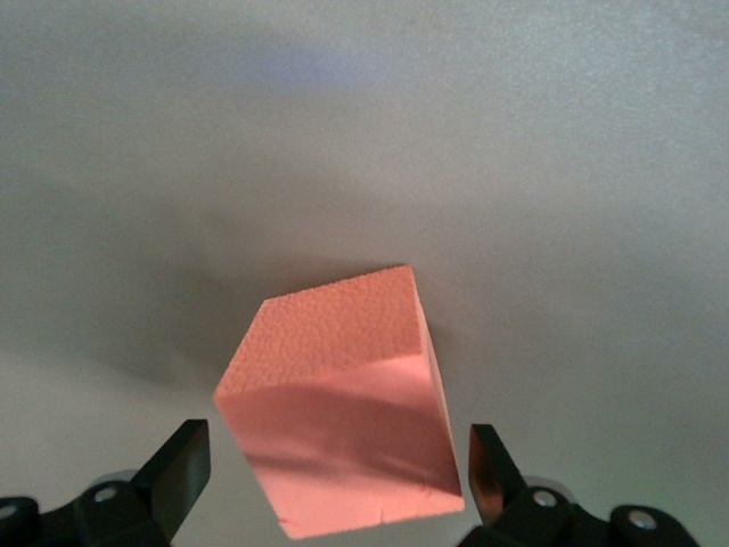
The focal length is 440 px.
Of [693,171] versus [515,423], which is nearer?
[693,171]

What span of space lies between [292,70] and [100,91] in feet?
0.201

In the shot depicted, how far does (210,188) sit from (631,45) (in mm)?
137

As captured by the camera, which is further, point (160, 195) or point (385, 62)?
point (160, 195)

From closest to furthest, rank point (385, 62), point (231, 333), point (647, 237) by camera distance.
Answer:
point (385, 62) < point (647, 237) < point (231, 333)

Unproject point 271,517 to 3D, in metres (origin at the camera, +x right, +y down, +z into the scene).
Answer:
(-0.050, 0.125, 0.229)

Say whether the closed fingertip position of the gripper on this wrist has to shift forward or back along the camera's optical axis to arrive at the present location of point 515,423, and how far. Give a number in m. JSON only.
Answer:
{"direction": "forward", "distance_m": 0.029}

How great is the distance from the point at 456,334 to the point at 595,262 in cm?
5.7

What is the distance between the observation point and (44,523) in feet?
0.327

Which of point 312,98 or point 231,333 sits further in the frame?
point 231,333

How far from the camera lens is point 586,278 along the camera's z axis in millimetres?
160

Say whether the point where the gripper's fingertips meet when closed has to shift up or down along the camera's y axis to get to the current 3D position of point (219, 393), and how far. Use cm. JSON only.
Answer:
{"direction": "up", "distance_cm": 3.1}

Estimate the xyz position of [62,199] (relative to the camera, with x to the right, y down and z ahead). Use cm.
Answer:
(-10.8, -2.8, 15.4)

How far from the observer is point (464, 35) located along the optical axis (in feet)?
0.414

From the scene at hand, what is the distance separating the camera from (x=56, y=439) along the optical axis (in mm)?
208

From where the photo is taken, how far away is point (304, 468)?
0.128 m

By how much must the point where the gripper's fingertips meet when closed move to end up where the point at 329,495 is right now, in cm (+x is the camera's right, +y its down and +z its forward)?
(-0.1, 0.3, -3.1)

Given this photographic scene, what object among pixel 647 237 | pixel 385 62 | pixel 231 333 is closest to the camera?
pixel 385 62

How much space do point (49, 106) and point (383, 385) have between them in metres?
0.137

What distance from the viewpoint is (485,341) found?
0.174m

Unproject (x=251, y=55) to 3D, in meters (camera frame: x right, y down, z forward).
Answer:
(-0.035, -0.067, 0.131)

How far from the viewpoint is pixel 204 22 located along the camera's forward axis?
5.02 inches

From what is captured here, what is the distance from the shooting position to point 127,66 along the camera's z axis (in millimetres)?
134

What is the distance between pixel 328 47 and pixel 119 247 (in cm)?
10.3

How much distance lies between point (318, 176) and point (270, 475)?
0.095 m

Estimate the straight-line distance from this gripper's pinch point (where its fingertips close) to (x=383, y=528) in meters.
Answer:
0.096

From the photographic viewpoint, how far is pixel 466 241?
6.10 inches
